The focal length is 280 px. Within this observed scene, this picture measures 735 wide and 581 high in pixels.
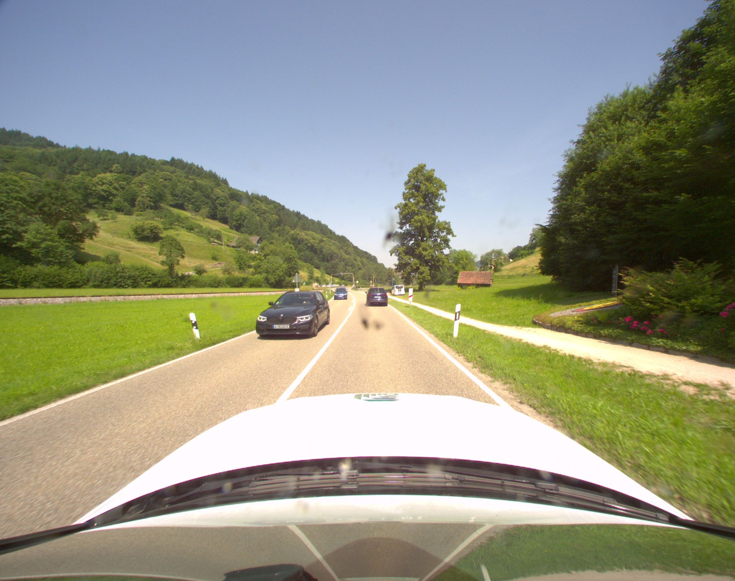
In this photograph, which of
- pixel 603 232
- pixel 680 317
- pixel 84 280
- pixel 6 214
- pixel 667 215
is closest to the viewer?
pixel 680 317

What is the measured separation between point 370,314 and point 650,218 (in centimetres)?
1432

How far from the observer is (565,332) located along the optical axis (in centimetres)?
950

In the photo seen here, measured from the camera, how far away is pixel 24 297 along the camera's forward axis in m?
31.5

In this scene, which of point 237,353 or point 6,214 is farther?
point 6,214

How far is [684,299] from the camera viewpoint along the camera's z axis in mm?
6796

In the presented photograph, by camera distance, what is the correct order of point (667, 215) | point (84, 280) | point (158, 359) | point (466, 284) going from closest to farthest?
point (158, 359) → point (667, 215) → point (466, 284) → point (84, 280)

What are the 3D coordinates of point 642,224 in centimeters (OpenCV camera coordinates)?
(1444, -342, 1473)

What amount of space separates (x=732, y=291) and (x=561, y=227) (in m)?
15.3

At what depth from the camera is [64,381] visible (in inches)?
183

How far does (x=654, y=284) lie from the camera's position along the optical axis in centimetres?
740

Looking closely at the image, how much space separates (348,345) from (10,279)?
75.8 meters

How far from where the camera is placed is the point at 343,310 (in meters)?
19.5

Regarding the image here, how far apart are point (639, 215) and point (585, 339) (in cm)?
969

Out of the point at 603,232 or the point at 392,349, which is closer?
the point at 392,349

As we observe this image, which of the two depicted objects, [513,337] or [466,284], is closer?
[513,337]

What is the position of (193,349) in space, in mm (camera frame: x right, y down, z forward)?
(-4667, 1546, 7166)

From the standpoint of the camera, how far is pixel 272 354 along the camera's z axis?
6.59 m

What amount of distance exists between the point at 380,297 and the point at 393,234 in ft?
146

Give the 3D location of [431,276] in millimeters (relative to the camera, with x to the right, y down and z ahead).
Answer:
(13622, -2869, 63333)

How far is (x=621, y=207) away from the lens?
51.3 ft

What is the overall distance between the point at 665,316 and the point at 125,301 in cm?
4363

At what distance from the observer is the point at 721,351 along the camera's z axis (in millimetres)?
5189
